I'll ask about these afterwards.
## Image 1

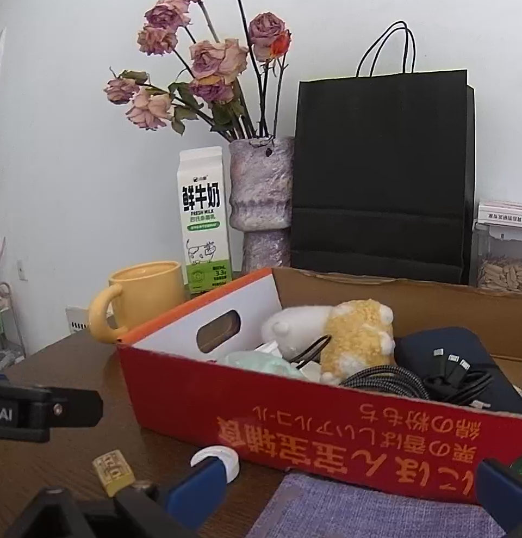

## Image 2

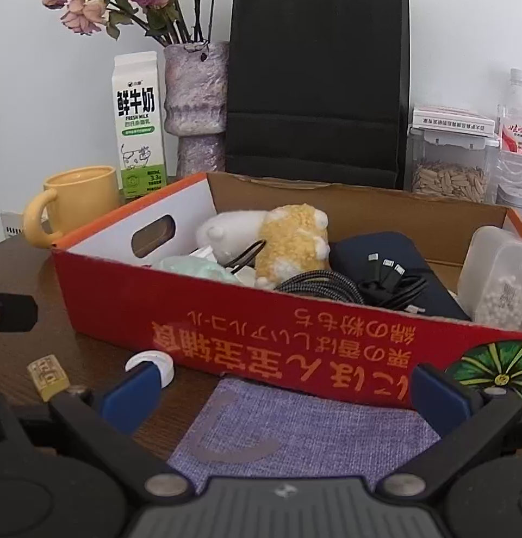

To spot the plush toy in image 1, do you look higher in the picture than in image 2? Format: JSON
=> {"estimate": "no"}
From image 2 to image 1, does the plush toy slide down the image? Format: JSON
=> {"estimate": "yes"}
